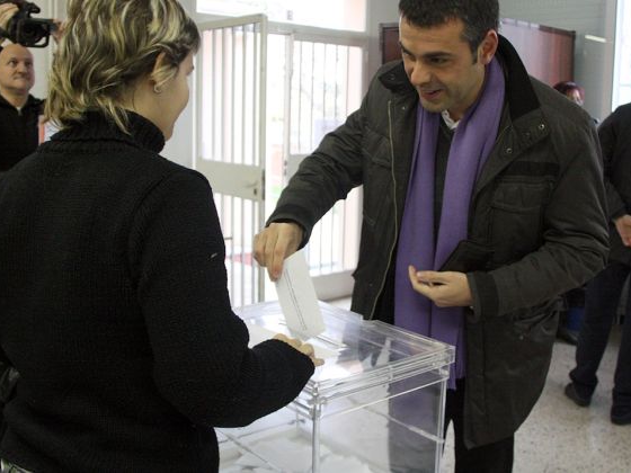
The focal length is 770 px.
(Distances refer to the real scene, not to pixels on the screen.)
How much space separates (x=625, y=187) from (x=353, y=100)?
2440 mm

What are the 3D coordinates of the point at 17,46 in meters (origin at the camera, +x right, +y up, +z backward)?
(-1.24, 0.79, -3.26)

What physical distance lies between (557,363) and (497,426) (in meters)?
2.74

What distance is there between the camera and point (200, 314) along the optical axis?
893mm

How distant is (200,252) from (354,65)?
4645 mm

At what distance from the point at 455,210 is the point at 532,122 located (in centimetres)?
24

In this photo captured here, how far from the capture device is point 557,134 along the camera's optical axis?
1552mm

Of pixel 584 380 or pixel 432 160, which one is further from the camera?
pixel 584 380

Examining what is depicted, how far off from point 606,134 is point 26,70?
2.55 m

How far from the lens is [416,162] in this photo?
5.48 feet

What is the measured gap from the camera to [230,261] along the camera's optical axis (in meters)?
4.36

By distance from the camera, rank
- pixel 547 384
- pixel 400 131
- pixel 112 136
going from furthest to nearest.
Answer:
pixel 547 384, pixel 400 131, pixel 112 136

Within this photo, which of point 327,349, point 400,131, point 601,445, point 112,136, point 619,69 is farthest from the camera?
point 619,69

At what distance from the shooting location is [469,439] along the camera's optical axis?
163 cm

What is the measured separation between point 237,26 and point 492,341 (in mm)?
2669

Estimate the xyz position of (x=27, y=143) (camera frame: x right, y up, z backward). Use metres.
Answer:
(-1.22, 0.40, -3.34)

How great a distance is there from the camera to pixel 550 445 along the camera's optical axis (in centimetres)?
316

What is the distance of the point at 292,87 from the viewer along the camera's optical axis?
4.97m

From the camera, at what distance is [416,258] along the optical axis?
1.66 metres

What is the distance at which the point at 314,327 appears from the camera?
4.69ft

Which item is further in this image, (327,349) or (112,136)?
(327,349)

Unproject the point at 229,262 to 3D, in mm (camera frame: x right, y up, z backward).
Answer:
(-506, -156, -4555)
